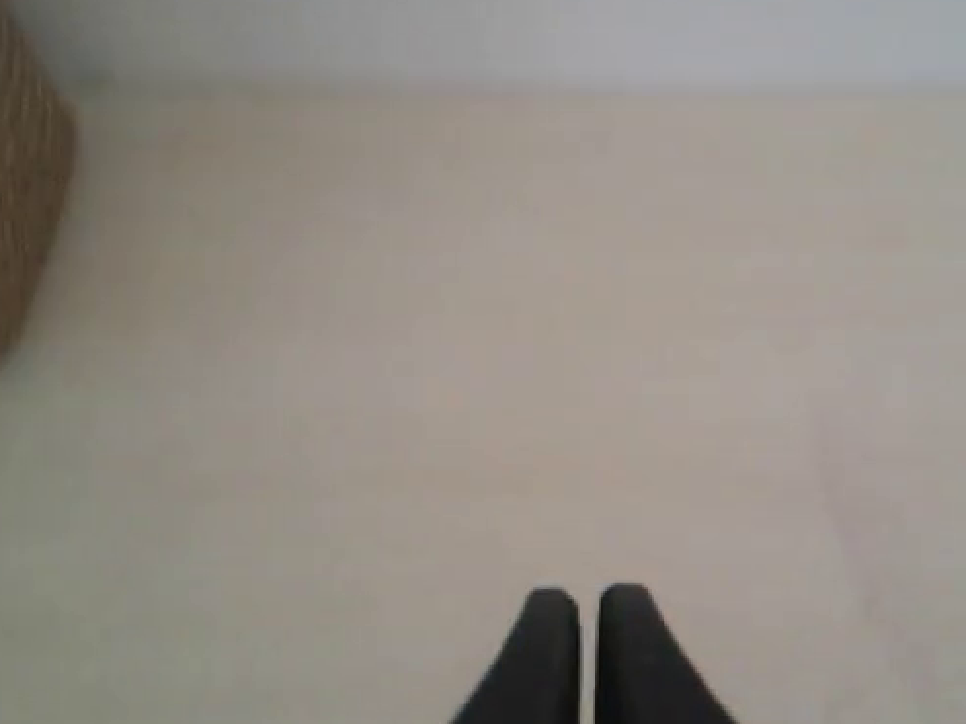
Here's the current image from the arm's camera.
[request] Estimate how far from the lens the basket @ (10, 205) is. (in metres)
[reply] 0.377 m.
[request] To center the basket @ (10, 205) on the gripper's axis, what sideways and vertical motion is required? (in metres)
[reply] 0.222 m left, 0.011 m up.
